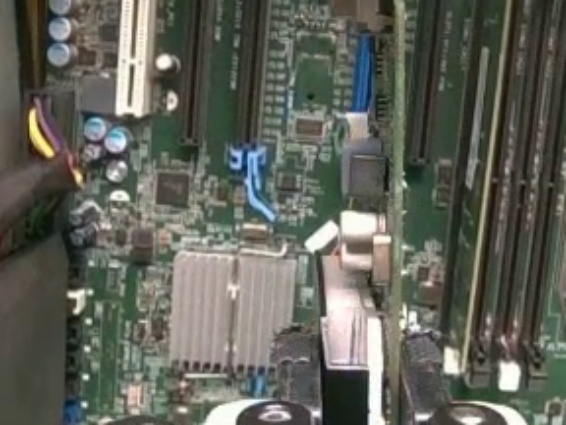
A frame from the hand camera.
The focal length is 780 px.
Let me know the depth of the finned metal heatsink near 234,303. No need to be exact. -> 0.29 metres.
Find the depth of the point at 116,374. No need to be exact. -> 0.30 metres.
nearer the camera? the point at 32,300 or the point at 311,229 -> The point at 32,300.
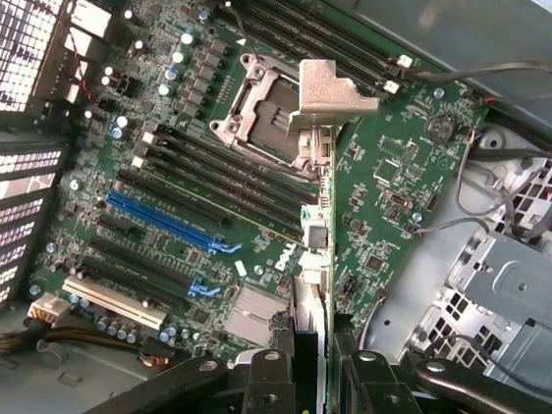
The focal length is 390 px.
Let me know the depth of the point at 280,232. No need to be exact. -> 0.32 metres.
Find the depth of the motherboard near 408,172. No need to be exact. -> 0.32 metres.
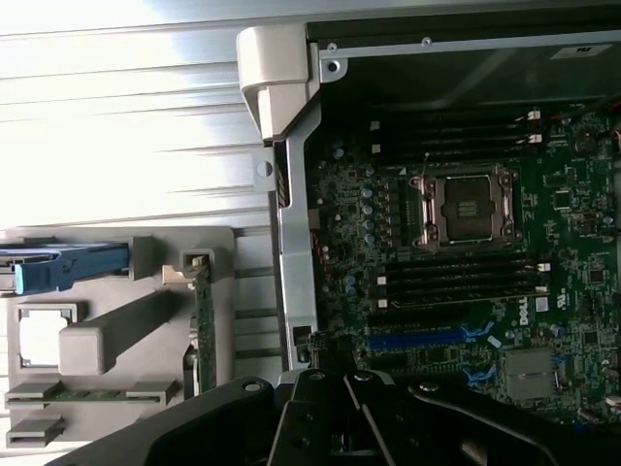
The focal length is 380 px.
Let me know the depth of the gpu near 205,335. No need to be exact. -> 0.31 metres.
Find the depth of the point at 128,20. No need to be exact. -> 0.36 metres.
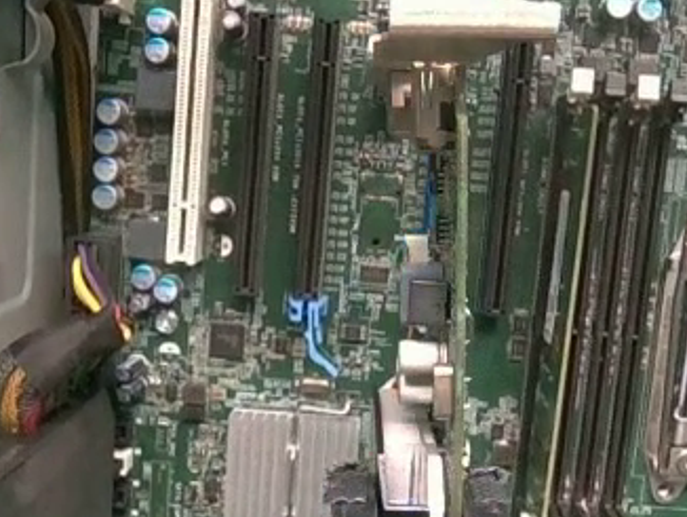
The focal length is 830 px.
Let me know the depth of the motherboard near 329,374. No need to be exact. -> 0.28 metres.
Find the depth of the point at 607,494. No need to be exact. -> 0.28 metres.
